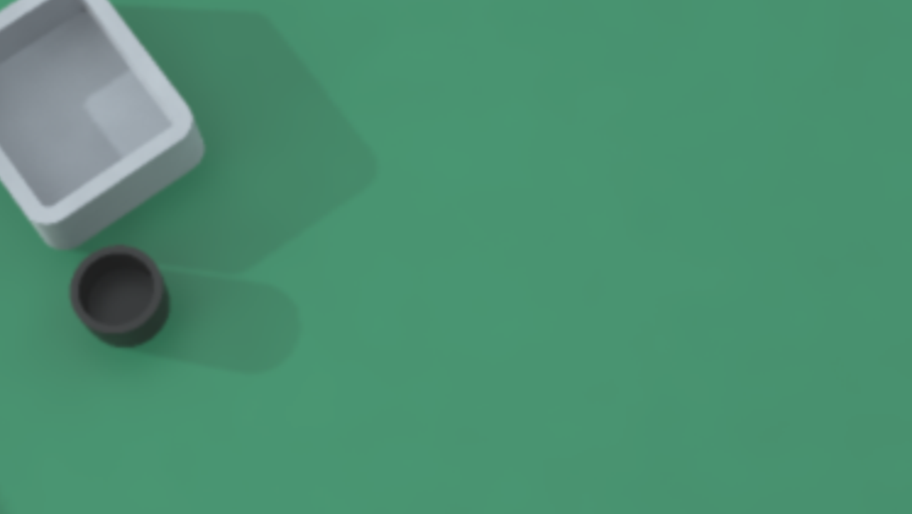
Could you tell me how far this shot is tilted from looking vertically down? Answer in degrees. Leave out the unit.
19
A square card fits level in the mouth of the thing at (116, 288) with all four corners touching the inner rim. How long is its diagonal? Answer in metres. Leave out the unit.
0.025
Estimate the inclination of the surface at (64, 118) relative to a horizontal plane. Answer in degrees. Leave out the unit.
0
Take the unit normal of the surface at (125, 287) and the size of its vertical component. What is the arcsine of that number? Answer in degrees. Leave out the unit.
90
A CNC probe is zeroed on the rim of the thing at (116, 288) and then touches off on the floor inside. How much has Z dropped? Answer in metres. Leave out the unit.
0.015
